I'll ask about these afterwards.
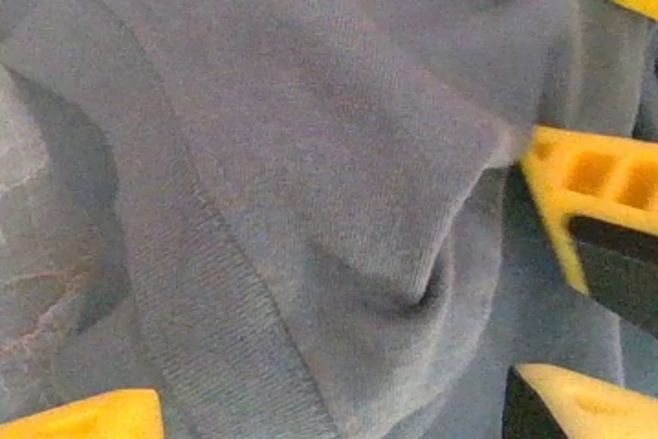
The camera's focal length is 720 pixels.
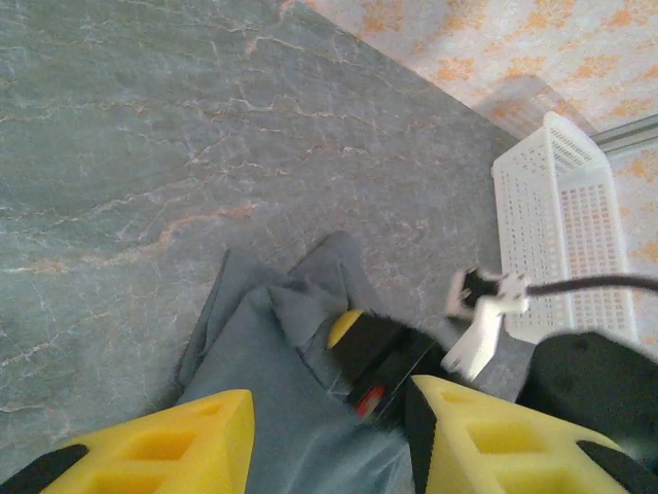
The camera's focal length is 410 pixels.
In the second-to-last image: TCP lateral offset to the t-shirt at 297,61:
7mm left.
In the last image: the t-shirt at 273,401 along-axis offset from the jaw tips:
169mm.
